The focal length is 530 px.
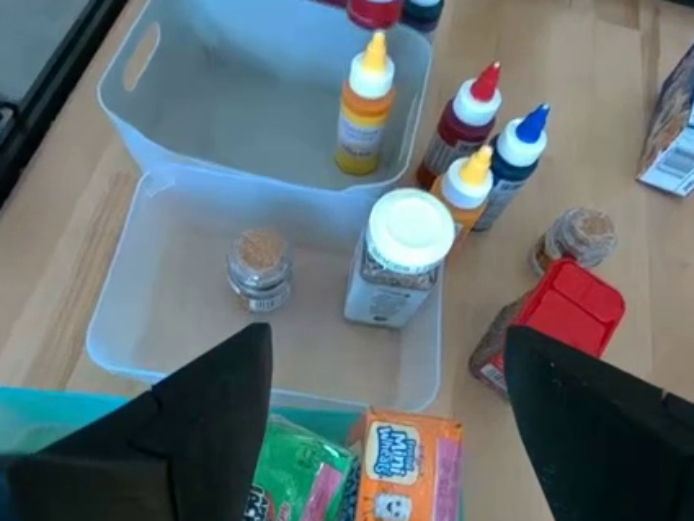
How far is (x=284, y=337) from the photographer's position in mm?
349

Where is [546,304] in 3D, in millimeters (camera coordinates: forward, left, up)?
(292, -110, -24)

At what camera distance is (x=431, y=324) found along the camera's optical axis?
0.996 feet

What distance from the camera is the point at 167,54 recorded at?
1.266ft

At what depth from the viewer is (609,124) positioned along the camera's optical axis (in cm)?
46.8

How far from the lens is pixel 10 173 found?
374 millimetres

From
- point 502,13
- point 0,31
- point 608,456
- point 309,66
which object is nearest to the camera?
point 608,456

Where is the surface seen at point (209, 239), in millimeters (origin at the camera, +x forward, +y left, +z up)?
(370, 96, 15)

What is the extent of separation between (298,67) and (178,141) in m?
0.111

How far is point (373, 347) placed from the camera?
0.351 metres

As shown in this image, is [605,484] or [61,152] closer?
[605,484]

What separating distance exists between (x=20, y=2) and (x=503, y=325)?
5.376 ft

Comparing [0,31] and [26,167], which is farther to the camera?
[0,31]

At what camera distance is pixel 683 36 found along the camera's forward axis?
0.535 meters

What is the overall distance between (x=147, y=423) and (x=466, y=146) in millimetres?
325

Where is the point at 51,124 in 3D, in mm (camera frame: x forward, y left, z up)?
(400, 225, 103)

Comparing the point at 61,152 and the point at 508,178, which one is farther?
the point at 61,152

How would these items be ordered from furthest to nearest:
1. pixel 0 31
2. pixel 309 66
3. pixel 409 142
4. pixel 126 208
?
pixel 0 31, pixel 309 66, pixel 126 208, pixel 409 142

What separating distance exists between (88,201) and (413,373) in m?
0.254

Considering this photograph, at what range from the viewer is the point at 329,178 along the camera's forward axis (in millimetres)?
404

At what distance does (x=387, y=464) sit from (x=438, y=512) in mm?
24

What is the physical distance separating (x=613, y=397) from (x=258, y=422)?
0.185 feet

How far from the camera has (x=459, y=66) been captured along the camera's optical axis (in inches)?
18.74
